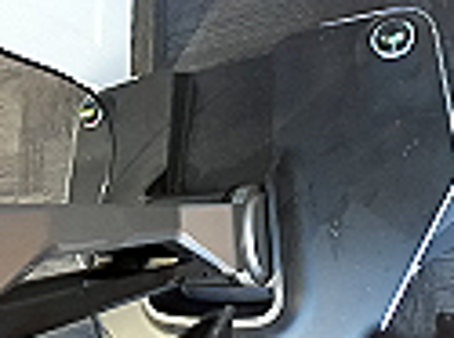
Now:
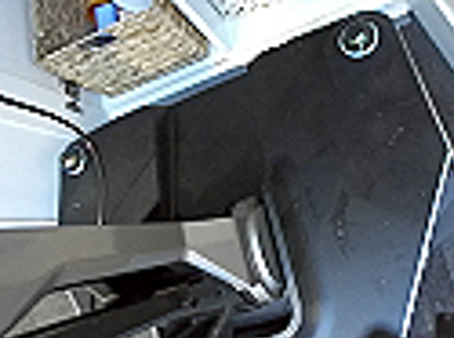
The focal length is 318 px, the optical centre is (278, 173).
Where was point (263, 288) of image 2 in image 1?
[249, 275]
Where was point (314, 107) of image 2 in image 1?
[332, 102]
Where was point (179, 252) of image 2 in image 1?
[173, 233]
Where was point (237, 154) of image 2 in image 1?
[249, 136]
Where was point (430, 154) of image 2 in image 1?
[440, 172]
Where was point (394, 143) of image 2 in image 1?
[406, 154]
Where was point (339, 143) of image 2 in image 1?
[351, 145]
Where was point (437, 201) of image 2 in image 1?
[436, 222]
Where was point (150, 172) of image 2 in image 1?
[162, 139]
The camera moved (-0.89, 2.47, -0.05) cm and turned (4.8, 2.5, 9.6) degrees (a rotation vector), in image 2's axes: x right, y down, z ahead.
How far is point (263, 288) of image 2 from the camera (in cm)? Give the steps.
In image 1: (249, 275)
Lens distortion: small
Corrected for the turn = (249, 275) rotated by (-4.8, -2.5, -9.6) degrees = (254, 310)
Shift in y = 310 - 288 = 22 px
Pixels from centre = 310 - 173 = 137 px
Depth = (focal length * move down - pixels from centre * move ahead) / shift = (318 * 2.47 - 137 * (-0.05)) / 22 = (785.46 - (-6.85)) / 22 = 792.31 / 22 = 36.0 cm
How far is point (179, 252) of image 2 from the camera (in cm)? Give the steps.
In image 1: (173, 233)
Lens distortion: small
Corrected for the turn = (173, 233) rotated by (-4.8, -2.5, -9.6) degrees = (169, 281)
Shift in y = 281 - 252 = 29 px
Pixels from centre = 281 - 173 = 108 px
Depth = (focal length * move down - pixels from centre * move ahead) / shift = (318 * 2.47 - 108 * (-0.05)) / 29 = (785.46 - (-5.4)) / 29 = 790.86 / 29 = 27.3 cm
